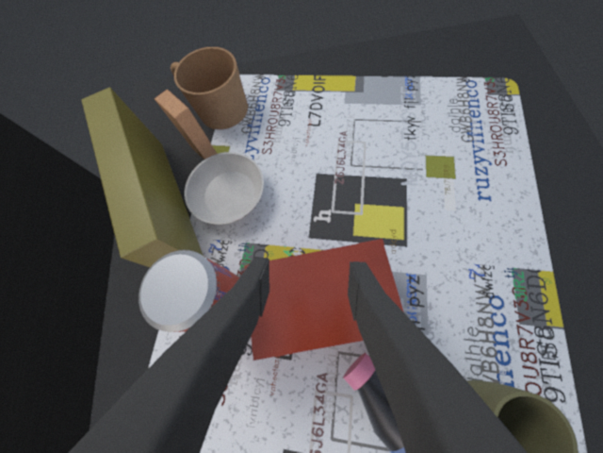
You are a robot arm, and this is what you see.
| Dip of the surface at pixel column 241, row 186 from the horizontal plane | 0 deg |
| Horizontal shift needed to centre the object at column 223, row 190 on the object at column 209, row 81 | 14 centimeters |
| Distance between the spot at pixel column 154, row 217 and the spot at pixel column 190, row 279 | 10 centimeters |
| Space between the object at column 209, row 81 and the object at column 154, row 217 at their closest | 6 centimeters |
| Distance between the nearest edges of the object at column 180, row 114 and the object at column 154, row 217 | 4 centimeters |
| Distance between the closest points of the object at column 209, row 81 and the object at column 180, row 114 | 2 centimeters |
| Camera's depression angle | 69 deg |
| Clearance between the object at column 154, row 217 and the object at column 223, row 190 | 1 centimeter |
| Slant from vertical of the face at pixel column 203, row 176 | 39 deg |
